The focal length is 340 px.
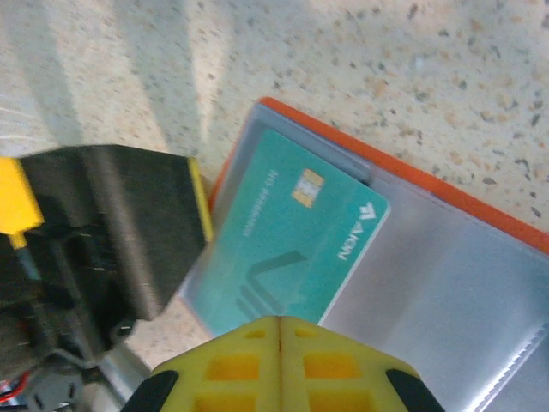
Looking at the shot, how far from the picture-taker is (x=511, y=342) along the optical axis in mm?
89

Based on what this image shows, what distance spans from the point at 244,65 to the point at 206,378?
0.121m

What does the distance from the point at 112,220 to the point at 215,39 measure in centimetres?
9.7

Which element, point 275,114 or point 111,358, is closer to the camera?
point 275,114

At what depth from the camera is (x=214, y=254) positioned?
143 millimetres

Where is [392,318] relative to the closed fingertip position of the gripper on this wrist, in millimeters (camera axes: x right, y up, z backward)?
(36, -1, -15)

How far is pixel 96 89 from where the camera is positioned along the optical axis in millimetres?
206

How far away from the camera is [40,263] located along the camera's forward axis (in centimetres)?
9.7

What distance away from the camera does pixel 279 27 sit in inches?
5.18

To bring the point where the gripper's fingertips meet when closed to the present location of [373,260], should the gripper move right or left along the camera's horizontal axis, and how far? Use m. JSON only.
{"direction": "right", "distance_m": 0.031}

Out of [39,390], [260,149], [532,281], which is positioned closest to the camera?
[532,281]

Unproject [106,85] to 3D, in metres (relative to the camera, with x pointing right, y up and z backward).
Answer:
(-0.102, 0.075, -0.200)

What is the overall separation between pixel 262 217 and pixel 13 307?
0.082 meters

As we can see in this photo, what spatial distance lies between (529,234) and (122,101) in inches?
7.81

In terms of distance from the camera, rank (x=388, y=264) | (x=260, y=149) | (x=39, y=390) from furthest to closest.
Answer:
(x=39, y=390)
(x=260, y=149)
(x=388, y=264)

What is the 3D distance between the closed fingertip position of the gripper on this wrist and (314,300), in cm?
2.6

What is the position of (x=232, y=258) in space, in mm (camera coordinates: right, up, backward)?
(-17, -20, -137)

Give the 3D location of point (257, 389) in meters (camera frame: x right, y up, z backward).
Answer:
(-0.003, -0.031, -0.058)

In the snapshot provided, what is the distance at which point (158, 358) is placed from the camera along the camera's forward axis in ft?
0.569

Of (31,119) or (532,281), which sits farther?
(31,119)

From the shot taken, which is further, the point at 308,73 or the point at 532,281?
the point at 308,73

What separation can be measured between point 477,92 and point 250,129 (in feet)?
0.261

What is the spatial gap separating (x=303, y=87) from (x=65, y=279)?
0.330ft

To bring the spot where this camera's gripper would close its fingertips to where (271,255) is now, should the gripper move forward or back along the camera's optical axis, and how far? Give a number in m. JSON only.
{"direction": "forward", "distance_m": 0.032}

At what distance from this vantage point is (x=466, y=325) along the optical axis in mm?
95

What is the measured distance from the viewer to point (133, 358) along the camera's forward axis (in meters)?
0.186

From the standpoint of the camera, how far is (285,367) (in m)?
0.064
